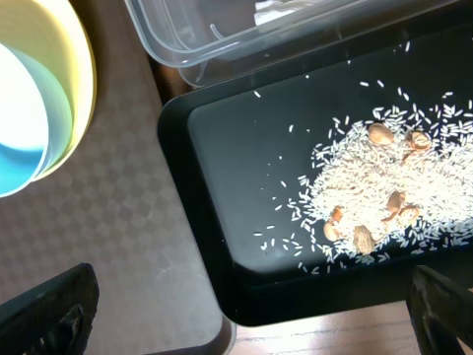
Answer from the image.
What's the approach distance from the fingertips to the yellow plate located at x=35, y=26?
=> Approx. 20.4 cm
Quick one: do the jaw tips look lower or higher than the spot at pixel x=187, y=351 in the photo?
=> Higher
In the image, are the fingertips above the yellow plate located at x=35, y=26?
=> No
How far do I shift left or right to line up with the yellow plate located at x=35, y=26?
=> Left: 16.9 cm
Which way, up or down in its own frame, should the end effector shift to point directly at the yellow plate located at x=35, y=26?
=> Up
